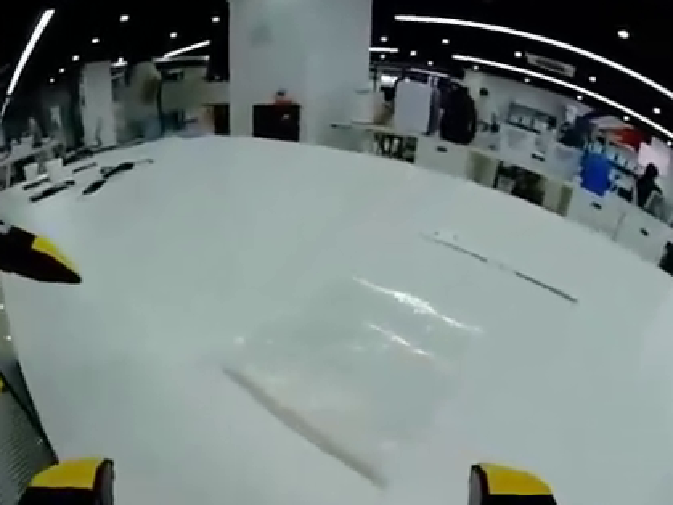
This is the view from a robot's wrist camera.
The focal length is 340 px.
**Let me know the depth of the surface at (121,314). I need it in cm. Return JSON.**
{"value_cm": 30.7}

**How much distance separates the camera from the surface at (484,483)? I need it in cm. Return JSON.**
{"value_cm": 7.9}

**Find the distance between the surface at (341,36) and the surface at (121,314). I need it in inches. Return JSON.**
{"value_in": 124.0}

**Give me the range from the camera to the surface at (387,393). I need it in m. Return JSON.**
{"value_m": 0.258}

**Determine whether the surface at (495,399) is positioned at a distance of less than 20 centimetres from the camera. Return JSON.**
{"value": false}

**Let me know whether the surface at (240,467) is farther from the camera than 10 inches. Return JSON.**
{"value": false}

